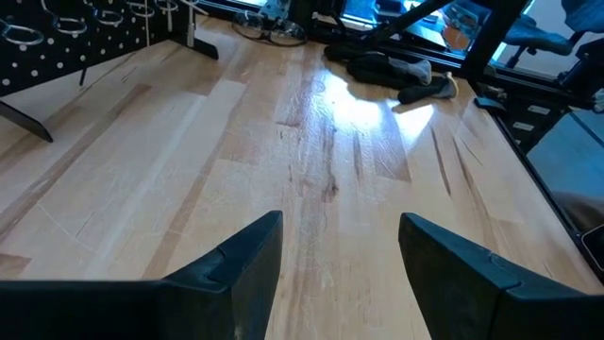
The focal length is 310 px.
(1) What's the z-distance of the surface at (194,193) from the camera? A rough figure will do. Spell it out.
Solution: Eleven inches
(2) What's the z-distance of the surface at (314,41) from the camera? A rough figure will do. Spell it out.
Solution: Twenty-four inches
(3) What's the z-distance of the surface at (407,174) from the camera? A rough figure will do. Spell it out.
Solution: Fourteen inches
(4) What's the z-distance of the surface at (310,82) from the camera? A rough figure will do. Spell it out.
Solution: Nineteen inches
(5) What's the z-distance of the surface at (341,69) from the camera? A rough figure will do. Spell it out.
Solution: Twenty-one inches
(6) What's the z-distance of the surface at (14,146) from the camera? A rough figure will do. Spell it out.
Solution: Eleven inches
